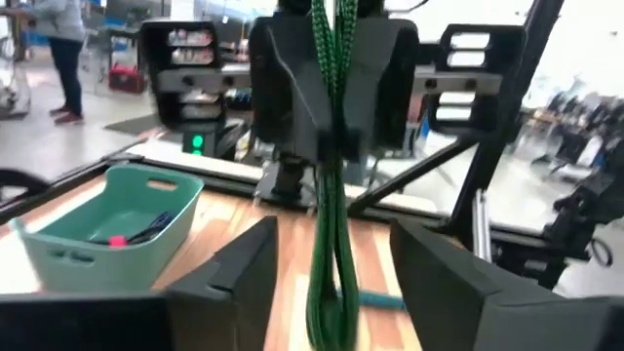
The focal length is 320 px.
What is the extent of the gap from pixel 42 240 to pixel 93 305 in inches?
14.27

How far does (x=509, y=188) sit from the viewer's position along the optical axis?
3.35 m

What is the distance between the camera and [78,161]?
2469 millimetres

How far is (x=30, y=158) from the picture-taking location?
2.35 metres

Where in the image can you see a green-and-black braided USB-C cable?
(330, 195)

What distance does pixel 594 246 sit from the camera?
65.5 centimetres

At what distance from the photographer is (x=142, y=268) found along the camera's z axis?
13.34 inches

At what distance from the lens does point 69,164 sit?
2.39 meters

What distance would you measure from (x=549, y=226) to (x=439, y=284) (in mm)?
776

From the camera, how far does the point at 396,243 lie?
3.94 inches

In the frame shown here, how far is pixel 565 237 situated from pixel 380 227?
37.5cm

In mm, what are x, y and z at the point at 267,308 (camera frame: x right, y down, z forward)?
(-13, 37, 89)

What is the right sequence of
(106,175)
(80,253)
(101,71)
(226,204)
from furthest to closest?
(101,71), (226,204), (106,175), (80,253)

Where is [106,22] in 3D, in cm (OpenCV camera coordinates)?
(-286.5, -214.5, 431.0)

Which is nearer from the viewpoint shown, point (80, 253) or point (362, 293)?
point (80, 253)

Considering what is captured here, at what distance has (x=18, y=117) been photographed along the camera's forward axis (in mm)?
3083

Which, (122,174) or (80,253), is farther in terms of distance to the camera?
(122,174)

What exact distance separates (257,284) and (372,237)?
1.698ft
